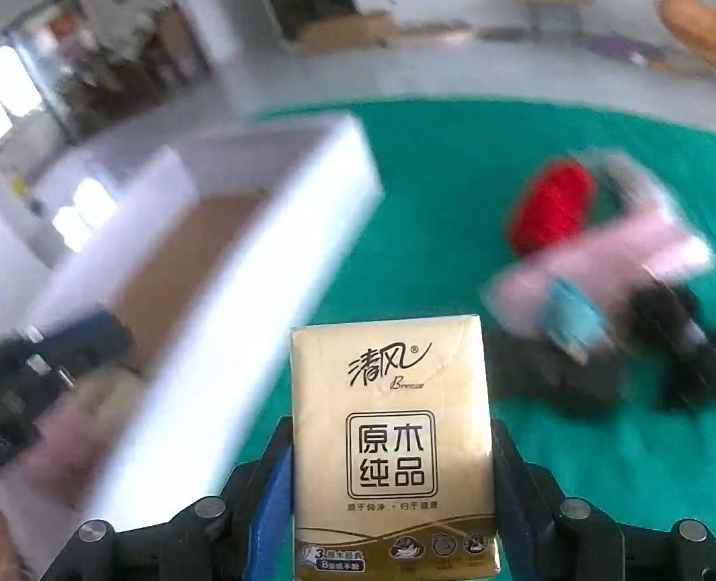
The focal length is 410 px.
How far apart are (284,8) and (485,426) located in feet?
12.393

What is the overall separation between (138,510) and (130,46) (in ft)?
15.559

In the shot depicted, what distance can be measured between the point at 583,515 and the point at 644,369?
23.1 centimetres

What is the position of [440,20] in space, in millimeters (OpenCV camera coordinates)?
(524, -1888, 2400)

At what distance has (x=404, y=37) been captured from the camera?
2406mm

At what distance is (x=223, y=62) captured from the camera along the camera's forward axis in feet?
12.071

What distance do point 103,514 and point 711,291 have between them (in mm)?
471

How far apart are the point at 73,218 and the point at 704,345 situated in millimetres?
3368

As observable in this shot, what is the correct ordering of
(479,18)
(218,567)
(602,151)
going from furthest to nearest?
(479,18) → (602,151) → (218,567)

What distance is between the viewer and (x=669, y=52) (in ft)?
5.091

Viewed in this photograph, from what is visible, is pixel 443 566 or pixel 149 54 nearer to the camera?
pixel 443 566

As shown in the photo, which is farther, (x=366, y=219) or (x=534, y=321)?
(x=366, y=219)

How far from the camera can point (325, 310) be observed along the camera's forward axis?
1.174ft

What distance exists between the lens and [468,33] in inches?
87.53

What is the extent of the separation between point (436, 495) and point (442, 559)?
16mm

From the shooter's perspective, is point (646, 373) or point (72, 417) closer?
point (646, 373)

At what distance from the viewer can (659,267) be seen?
0.810ft

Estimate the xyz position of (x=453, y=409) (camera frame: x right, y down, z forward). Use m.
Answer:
(0.021, 0.026, 0.088)

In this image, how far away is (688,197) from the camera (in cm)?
31.6

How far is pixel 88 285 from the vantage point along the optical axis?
434 millimetres

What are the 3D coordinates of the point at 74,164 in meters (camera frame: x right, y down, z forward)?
(-2.993, -1.372, 3.477)

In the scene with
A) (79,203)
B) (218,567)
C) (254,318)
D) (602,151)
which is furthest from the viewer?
(79,203)

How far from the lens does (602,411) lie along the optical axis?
208 mm
